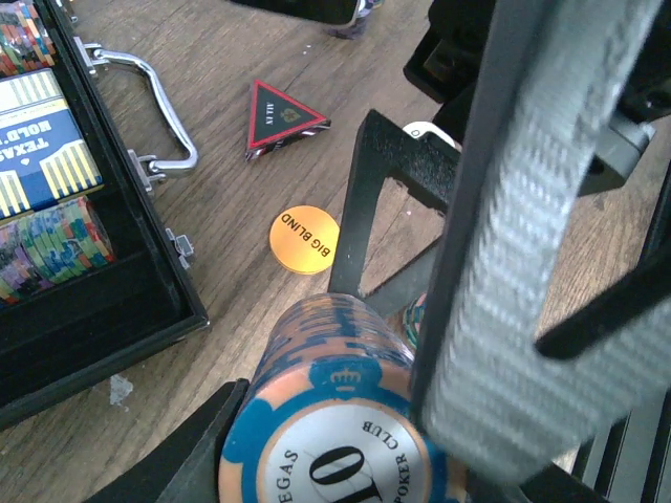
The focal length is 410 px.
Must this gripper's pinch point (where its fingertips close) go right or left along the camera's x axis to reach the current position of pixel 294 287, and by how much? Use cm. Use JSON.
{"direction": "left", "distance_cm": 3.0}

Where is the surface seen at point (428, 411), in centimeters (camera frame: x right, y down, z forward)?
(1.0, 1.7, 4.6)

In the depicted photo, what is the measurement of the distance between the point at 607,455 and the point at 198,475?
292mm

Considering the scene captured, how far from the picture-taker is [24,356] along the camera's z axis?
0.220 meters

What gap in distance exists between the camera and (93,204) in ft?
0.757

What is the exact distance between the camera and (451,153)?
5.70 inches

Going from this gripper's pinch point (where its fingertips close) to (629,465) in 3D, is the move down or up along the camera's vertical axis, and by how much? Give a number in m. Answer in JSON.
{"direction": "down", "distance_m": 0.100}

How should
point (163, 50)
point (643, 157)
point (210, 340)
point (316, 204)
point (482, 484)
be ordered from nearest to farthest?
point (482, 484) < point (210, 340) < point (316, 204) < point (163, 50) < point (643, 157)

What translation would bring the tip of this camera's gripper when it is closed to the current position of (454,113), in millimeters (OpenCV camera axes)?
(38, -83, 44)

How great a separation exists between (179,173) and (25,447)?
0.570 feet

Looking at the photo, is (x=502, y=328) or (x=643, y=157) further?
(x=643, y=157)

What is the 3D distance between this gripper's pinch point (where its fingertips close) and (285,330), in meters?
0.022

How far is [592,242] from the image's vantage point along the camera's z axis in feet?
1.031

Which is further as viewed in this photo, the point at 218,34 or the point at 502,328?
the point at 218,34

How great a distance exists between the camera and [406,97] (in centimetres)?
33.1

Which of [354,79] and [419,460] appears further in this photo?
[354,79]

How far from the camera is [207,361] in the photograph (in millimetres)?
240

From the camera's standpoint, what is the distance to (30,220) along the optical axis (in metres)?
0.209

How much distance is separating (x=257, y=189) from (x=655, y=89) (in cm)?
23.0

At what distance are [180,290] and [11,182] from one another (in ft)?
0.384

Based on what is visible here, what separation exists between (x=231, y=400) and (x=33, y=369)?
0.661 feet

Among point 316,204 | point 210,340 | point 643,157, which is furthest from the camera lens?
point 643,157

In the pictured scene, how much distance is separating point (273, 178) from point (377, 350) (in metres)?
0.234

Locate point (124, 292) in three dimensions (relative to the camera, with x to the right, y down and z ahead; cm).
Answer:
(-12.4, 2.2, 23.4)

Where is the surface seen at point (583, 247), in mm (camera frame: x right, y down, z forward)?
(186, -6, 311)

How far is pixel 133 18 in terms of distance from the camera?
0.315 metres

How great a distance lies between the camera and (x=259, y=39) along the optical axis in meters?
0.328
